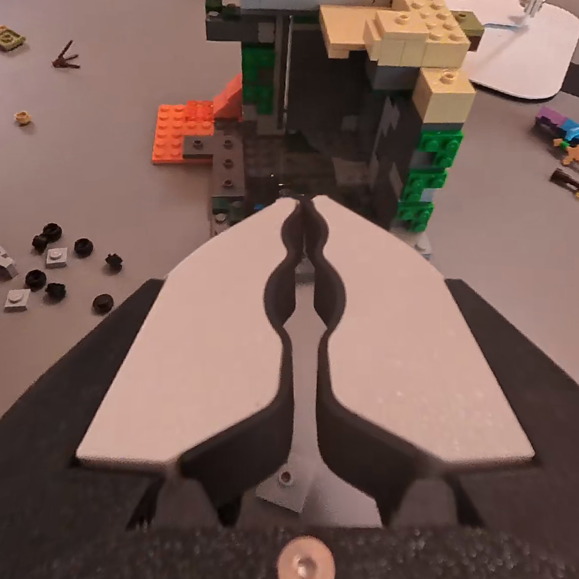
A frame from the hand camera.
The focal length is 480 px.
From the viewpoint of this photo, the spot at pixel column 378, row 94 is 214 millimetres away.
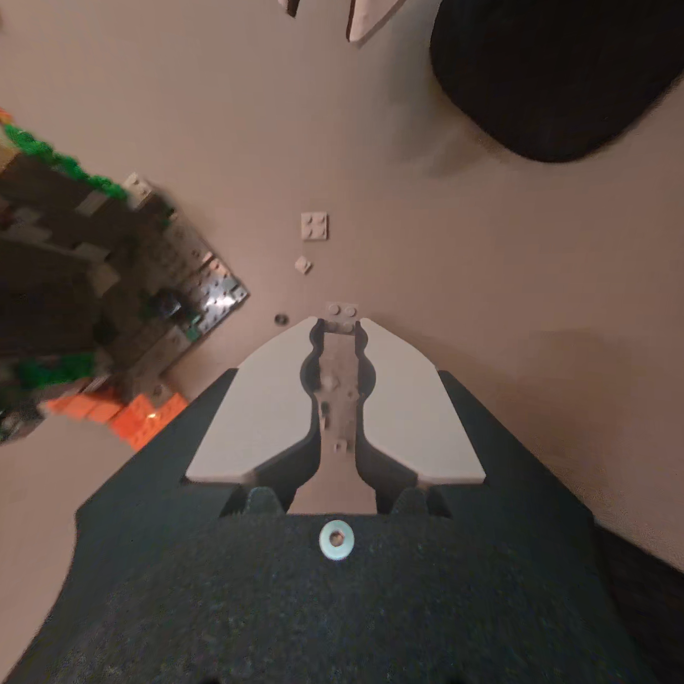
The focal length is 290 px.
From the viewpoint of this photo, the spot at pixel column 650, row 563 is 163 millimetres away.
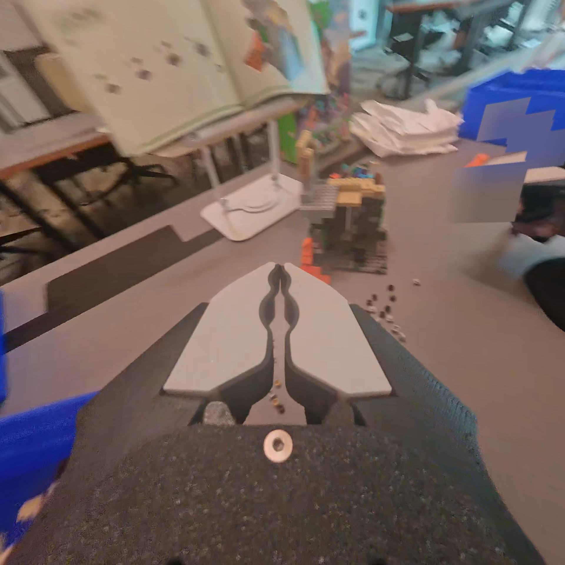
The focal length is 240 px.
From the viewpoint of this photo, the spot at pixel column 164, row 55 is 307 millimetres away.
